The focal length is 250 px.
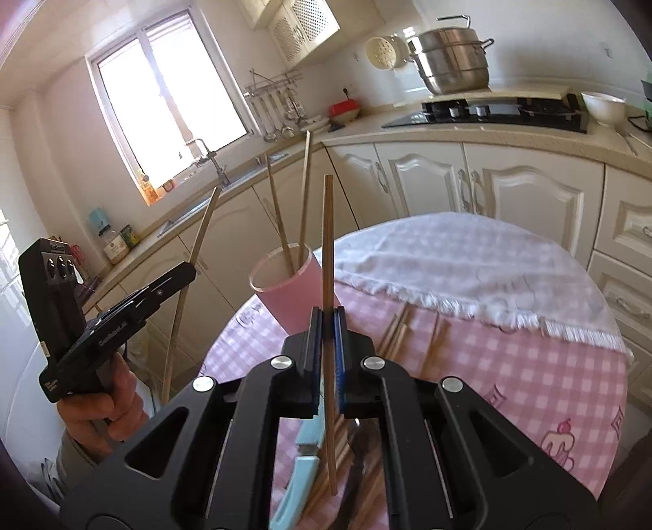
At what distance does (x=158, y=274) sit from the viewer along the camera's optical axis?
1032 mm

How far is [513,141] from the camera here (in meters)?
0.425

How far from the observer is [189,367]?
1.247 meters

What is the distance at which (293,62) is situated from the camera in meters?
1.364

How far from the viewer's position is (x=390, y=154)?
34.26 inches

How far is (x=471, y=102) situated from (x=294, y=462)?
0.952 meters

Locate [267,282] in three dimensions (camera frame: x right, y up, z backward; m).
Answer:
(-0.075, -0.038, -0.301)

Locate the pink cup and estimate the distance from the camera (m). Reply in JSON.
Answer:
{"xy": [285, 285], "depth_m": 0.248}

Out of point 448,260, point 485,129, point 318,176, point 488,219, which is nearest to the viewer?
point 448,260

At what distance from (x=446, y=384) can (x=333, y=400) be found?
0.069m

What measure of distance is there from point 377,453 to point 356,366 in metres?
0.171

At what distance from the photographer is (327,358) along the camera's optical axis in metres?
0.118

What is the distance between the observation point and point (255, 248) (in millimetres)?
1240

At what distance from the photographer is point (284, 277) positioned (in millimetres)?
315

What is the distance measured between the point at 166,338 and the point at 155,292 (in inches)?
51.84

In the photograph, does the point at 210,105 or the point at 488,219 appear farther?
the point at 210,105

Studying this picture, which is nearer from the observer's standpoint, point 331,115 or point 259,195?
point 259,195

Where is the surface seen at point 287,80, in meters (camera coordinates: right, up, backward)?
(-0.300, 1.235, -1.508)
